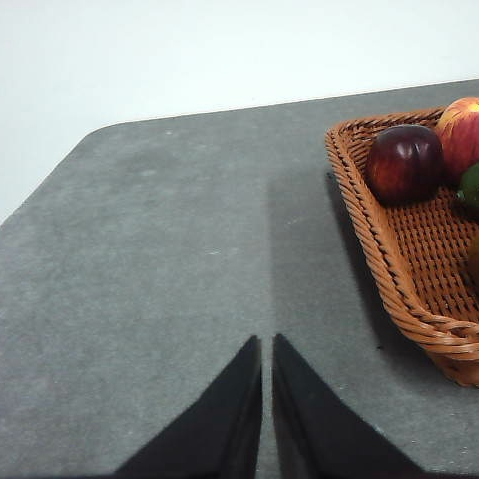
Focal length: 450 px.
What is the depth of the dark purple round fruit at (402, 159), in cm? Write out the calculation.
Physical size ≈ 6.3 cm
Opposite edges: (395, 126), (411, 201)
Size in pixels = √((411 - 395)² + (201 - 126)²) = 77 px
Depth = focal length · physical size / size in pixels = 450 · 6.3 / 77 = 36.8 cm
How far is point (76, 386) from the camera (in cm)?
27.4
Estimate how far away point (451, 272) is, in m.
0.306
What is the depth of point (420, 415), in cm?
23.2
